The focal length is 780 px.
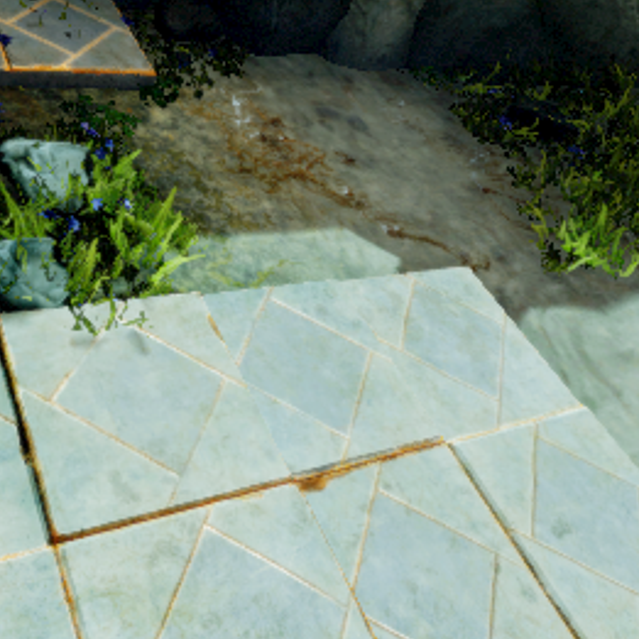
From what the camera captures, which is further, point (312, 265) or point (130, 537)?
point (312, 265)

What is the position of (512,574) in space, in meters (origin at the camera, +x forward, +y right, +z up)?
(4.18, 0.86, -1.13)

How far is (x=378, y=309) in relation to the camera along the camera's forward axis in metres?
5.06

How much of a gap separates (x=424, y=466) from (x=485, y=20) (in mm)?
4980

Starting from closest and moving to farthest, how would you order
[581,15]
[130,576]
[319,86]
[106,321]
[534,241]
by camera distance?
[130,576] → [106,321] → [534,241] → [319,86] → [581,15]

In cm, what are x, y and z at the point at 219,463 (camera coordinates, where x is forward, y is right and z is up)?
(374, -48, -62)

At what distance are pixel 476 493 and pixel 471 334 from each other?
46.8 inches

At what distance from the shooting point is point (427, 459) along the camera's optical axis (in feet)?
14.5

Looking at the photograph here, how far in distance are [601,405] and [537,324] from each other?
2.10 feet

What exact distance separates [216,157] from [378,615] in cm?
322

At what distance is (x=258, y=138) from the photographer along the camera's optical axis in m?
6.02

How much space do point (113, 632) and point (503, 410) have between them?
266 cm

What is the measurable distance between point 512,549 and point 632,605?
0.59 metres

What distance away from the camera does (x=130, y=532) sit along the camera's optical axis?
3.35 m

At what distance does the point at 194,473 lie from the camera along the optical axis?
12.0ft

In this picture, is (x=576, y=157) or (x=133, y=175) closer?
(x=133, y=175)

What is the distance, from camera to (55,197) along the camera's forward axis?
4333 millimetres

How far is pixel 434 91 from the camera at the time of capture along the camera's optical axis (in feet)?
25.2

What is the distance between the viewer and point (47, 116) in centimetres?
516

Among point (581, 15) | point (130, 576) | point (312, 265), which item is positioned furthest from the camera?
point (581, 15)

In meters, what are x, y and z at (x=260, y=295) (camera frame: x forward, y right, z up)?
(4.62, -0.36, 0.17)

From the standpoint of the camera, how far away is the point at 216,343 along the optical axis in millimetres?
4189

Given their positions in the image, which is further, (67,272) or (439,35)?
(439,35)
